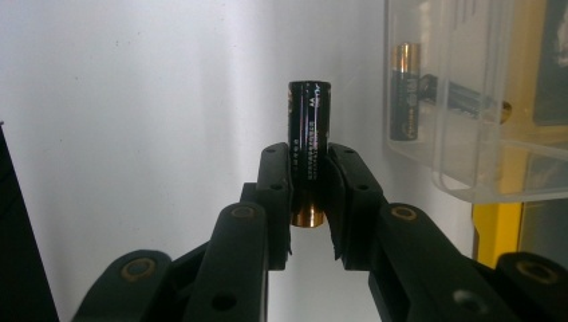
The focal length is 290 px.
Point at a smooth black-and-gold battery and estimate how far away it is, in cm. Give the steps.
Location: (405, 59)
Edges: (403, 140), (405, 43)
Size in the image = √((405 − 403)² + (140 − 43)²) = 97 px
Physical size ≈ 4.8 cm
Depth = focal length × physical size / size in the image = 290 × 4.8 / 97 = 14.4 cm
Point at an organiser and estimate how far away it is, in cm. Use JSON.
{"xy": [476, 75], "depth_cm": 18.6}
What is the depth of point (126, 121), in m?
0.170
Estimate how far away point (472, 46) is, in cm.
18.2
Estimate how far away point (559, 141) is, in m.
0.160
